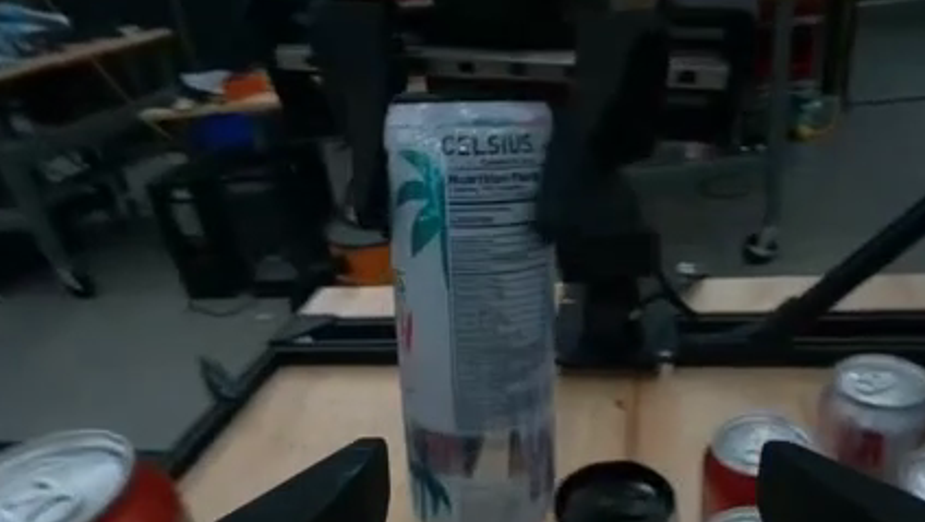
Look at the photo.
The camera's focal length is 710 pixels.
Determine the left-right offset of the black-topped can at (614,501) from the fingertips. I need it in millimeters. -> 34 to the right
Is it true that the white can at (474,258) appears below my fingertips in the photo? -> No
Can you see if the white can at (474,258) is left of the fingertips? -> Yes
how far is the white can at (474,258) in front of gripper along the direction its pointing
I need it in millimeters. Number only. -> 124
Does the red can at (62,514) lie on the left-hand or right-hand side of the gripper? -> left
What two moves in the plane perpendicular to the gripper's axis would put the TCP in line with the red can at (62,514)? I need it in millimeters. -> 126 to the left; 44 down
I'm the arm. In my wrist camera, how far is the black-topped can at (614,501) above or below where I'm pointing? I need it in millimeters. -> 115 down
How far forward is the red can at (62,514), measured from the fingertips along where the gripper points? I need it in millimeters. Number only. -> 58
